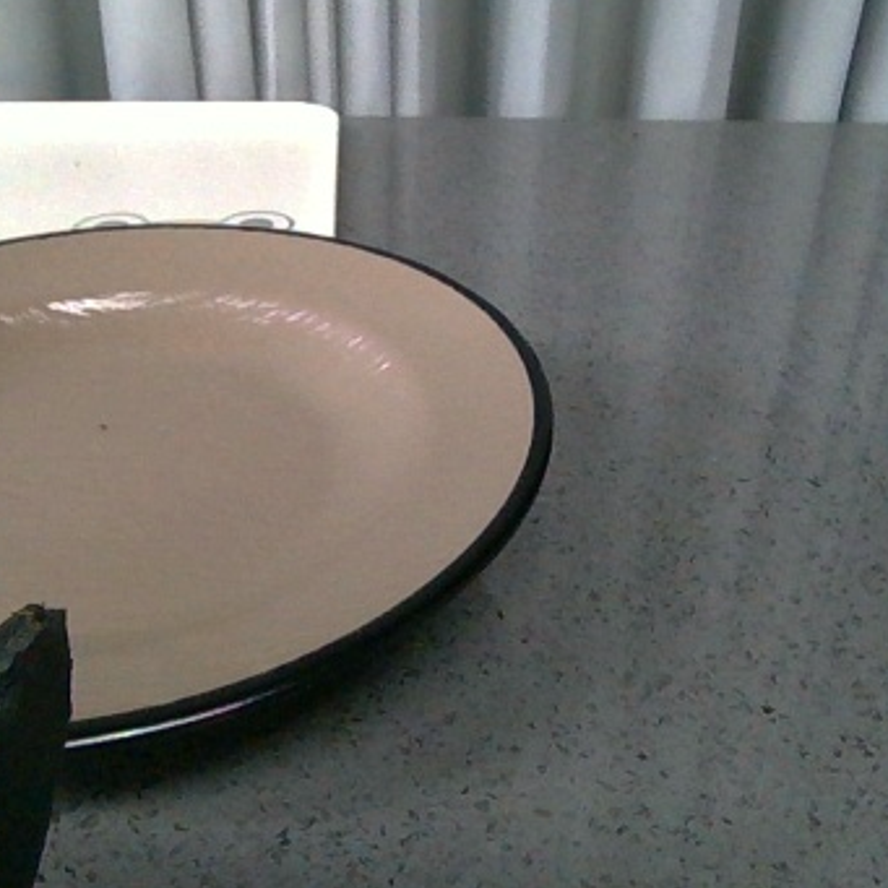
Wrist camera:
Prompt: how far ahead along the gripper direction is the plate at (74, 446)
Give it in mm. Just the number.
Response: 177

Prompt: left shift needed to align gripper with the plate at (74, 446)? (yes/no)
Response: Yes.

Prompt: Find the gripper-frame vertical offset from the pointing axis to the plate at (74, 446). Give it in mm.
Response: down by 91

